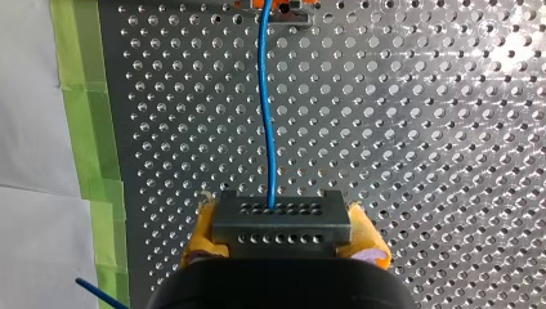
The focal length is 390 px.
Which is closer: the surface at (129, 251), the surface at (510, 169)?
The surface at (510, 169).
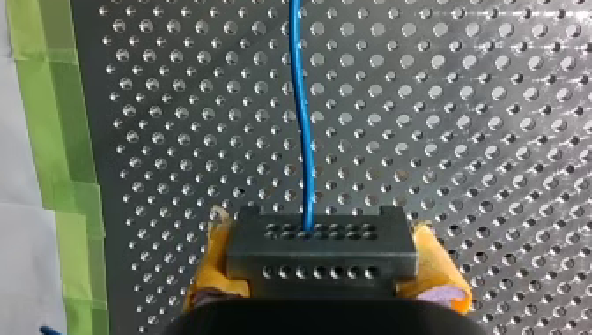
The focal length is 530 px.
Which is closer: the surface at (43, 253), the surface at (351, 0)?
The surface at (351, 0).
